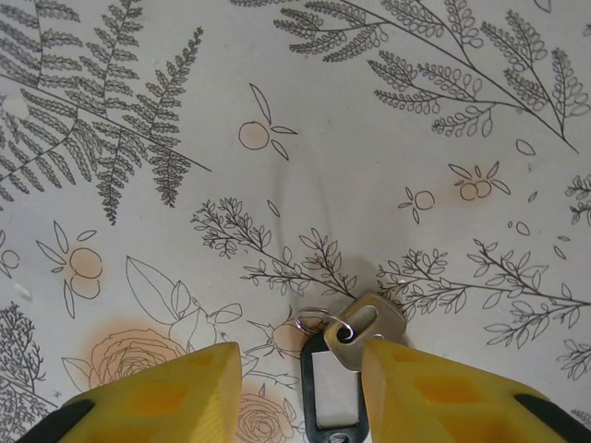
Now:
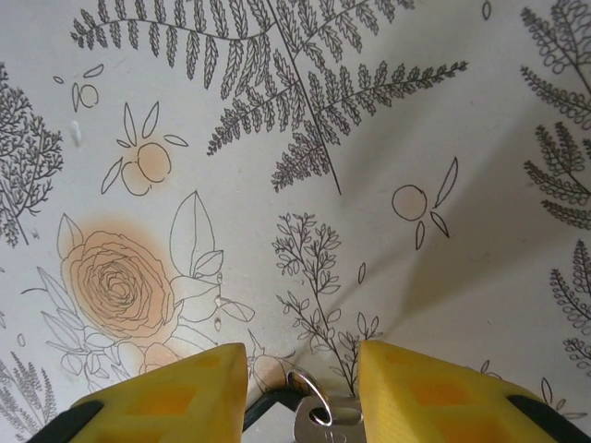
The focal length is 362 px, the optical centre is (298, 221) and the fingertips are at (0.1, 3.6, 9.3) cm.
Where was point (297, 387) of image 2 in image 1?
[315, 331]
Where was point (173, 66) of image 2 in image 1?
[44, 190]
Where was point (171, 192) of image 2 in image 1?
[113, 272]
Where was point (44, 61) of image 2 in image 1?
out of view
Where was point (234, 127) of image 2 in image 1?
[112, 192]
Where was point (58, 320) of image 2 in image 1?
out of view
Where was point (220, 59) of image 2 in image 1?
[66, 159]
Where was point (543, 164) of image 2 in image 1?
[300, 39]
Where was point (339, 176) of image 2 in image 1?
[199, 160]
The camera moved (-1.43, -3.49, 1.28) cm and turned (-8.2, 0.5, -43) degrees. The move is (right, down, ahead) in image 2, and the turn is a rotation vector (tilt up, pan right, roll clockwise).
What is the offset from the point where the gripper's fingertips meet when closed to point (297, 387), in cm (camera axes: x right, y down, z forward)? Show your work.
In image 1: (315, 331)
Lens distortion: small
With the camera's turn undone = (315, 331) rotated by (8.2, -0.5, 43) degrees = (253, 263)
Disparity in y = 263 - 387 = -124 px
Pixels from centre = 263 - 221 = 42 px
Depth = (focal length · move down - pixels from centre · move ahead) / disparity = (362 · (-3.49) - 42 · 1.28) / (-124) = (-1263.38 - 53.76) / (-124) = -1317.14 / (-124) = 10.6 cm
Right of the camera = (x - centre x) · depth / focal length = (297 - 298) · 10.6 / 362 = 0.0 cm
Down from the camera = (y - centre y) · depth / focal length = (387 - 221) · 10.6 / 362 = 4.9 cm
Offset = (right, down, depth) - fingertips = (0.0, 4.9, 10.6) - (0.1, 3.6, 9.3) = (-0.1, 1.3, 1.3) cm
If I closed now, would that point be between the fingertips? maybe
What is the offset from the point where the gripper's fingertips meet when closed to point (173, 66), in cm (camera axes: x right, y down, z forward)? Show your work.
In image 1: (44, 190)
Lens distortion: small
With the camera's turn undone = (44, 190) rotated by (8.2, -0.5, 43) degrees = (139, -38)
Disparity in y = -38 - 66 = -104 px
Pixels from centre = -38 - 221 = -259 px
Depth = (focal length · move down - pixels from centre · move ahead) / disparity = (362 · (-3.49) - (-259) · 1.28) / (-104) = (-1263.38 - (-331.52)) / (-104) = -931.86 / (-104) = 9.0 cm
Right of the camera = (x - centre x) · depth / focal length = (173 - 298) · 9.0 / 362 = -3.1 cm
Down from the camera = (y - centre y) · depth / focal length = (66 - 221) · 9.0 / 362 = -3.9 cm
Offset = (right, down, depth) - fingertips = (-3.1, -3.9, 9.0) - (0.1, 3.6, 9.3) = (-3.2, -7.5, -0.3) cm
If I closed now, would that point be between the fingertips? no
